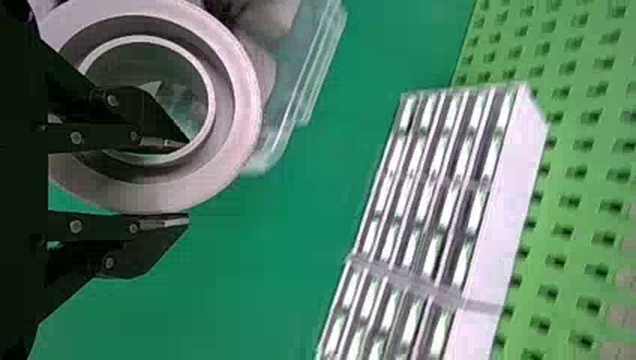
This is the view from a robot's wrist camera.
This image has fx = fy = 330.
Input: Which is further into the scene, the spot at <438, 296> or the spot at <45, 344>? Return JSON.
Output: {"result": "spot at <438, 296>"}
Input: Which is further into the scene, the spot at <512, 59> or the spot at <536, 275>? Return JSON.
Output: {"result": "spot at <512, 59>"}
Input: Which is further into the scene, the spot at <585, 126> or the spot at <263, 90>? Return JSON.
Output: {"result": "spot at <585, 126>"}
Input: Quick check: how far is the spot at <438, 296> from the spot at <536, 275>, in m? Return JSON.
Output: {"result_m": 0.187}
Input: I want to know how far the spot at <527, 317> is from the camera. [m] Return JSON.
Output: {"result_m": 0.501}
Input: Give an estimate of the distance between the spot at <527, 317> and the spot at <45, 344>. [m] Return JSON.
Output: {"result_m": 0.628}
